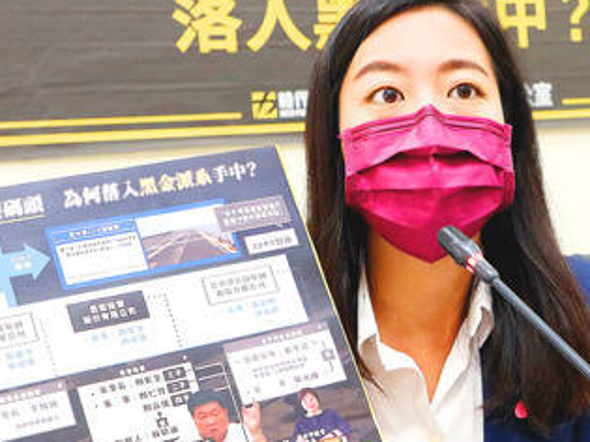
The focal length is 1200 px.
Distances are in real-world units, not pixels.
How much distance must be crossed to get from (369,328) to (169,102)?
1.28m

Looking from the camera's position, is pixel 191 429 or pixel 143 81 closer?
pixel 191 429

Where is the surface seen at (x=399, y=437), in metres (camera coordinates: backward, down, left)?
(-1.33, 0.24, -0.12)

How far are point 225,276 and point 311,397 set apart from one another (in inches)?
5.4

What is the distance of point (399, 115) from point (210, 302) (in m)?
0.33

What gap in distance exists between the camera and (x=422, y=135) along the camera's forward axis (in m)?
1.26

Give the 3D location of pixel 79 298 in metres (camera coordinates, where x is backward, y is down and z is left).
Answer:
(-1.08, 0.07, 0.19)

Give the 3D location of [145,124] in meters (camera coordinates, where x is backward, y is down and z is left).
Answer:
(-2.51, -0.19, 0.30)

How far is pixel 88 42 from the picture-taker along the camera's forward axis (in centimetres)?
247

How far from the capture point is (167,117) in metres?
2.52

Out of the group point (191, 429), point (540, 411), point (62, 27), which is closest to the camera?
point (191, 429)

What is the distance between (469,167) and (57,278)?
446 mm

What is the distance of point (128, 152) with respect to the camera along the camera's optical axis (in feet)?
8.31

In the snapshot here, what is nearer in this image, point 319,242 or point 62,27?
point 319,242

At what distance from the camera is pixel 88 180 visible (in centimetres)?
112

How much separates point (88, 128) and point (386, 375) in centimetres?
128

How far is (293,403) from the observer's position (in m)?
1.08

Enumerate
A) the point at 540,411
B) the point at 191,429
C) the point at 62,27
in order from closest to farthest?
the point at 191,429, the point at 540,411, the point at 62,27

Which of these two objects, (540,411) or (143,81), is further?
(143,81)

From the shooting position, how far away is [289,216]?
3.84 feet

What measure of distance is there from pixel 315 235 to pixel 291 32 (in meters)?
1.31

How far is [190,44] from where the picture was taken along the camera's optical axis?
254cm

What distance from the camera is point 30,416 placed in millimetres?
1034
